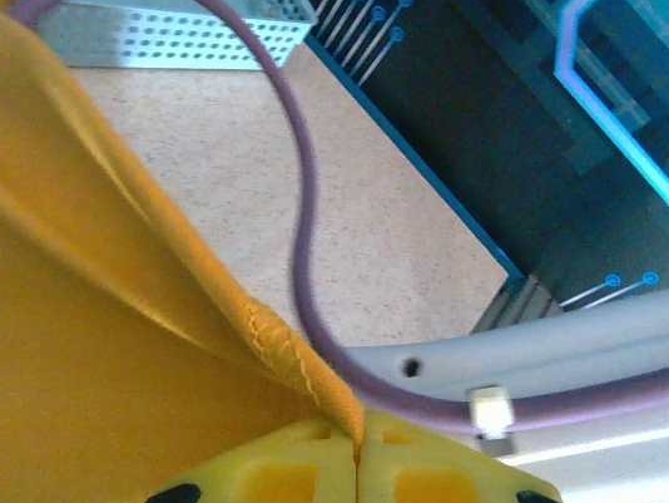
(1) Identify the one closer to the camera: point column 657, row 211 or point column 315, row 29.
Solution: Point column 657, row 211.
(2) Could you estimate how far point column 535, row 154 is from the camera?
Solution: Approx. 23.7 inches.
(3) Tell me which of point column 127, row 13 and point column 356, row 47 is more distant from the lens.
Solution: Point column 356, row 47.
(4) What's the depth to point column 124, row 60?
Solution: Approx. 19.3 inches.
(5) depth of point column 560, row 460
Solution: Approx. 4.4 inches.
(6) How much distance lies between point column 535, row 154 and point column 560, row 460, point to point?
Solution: Approx. 21.9 inches.
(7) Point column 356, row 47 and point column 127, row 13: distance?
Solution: Approx. 13.0 inches.
